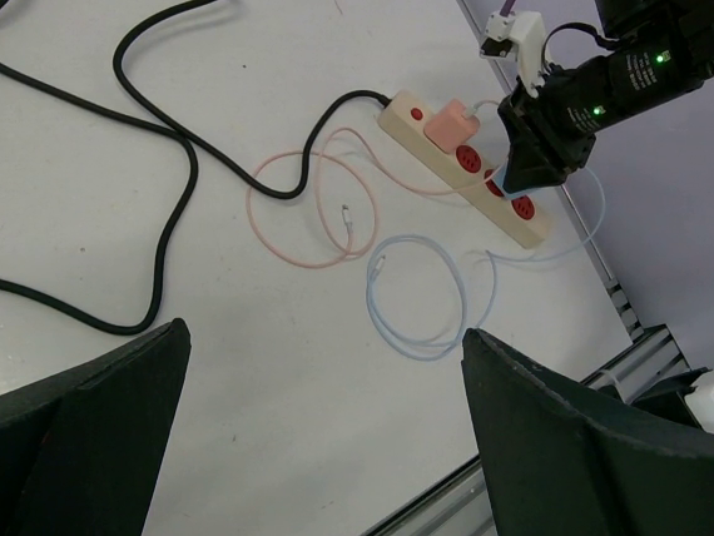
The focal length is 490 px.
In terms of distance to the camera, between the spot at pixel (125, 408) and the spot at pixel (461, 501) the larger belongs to the spot at pixel (461, 501).
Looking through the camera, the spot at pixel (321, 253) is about 461 mm away.
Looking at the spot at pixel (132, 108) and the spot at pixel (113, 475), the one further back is the spot at pixel (132, 108).
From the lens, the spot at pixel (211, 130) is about 448 mm away.
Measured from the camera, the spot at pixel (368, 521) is 389 mm away.
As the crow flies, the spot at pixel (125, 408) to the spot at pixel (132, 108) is 381 mm.
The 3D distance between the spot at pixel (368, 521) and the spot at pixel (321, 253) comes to 233 mm.
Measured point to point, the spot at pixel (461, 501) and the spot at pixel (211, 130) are 407 mm apart.
